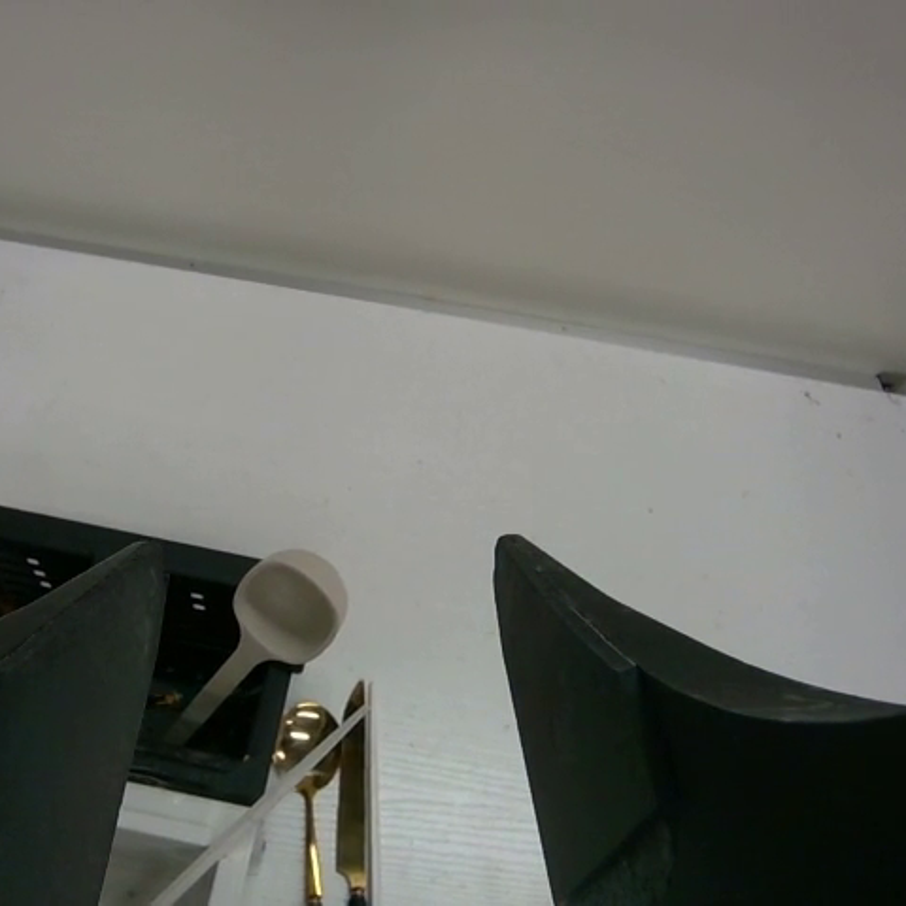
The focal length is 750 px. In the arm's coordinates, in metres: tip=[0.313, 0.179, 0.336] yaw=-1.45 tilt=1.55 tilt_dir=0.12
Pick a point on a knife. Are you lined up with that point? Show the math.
Knife: pixel (353, 774)
Spot straight below the gripper: (300, 860)
Error right in the image ≈ 0.028 m
Error up in the image ≈ 0.044 m
Image right, in the arm's axes = (cos(yaw), sin(yaw)) = (cos(-1.45), sin(-1.45)) = (0.121, -0.993)
Image up, in the arm's axes = (-sin(yaw), cos(yaw)) = (0.993, 0.121)
Move = error right × image right + error up × image up = 0.028 × (0.121, -0.993) + 0.044 × (0.993, 0.121) = (0.047, -0.022) m
Goal = tip + move = (0.313, 0.179) + (0.047, -0.022) = (0.360, 0.157) m
Distance to move = √(0.047² + (-0.022)²) = 0.052 m
Lined up (within 0.02 m)? 0.052 ≥ 0.02, so no
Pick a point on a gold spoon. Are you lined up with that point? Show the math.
Gold spoon: pixel (306, 725)
Spot straight below the gripper: (300, 860)
Error right in the image ≈ 0.000 m
Error up in the image ≈ 0.066 m
Image right, in the arm's axes = (cos(yaw), sin(yaw)) = (cos(-1.45), sin(-1.45)) = (0.121, -0.993)
Image up, in the arm's axes = (-sin(yaw), cos(yaw)) = (0.993, 0.121)
Move = error right × image right + error up × image up = 0.000 × (0.121, -0.993) + 0.066 × (0.993, 0.121) = (0.066, 0.008) m
Goal = tip + move = (0.313, 0.179) + (0.066, 0.008) = (0.379, 0.187) m
Distance to move = √(0.066² + 0.008²) = 0.066 m
Lined up (within 0.02 m)? 0.066 ≥ 0.02, so no
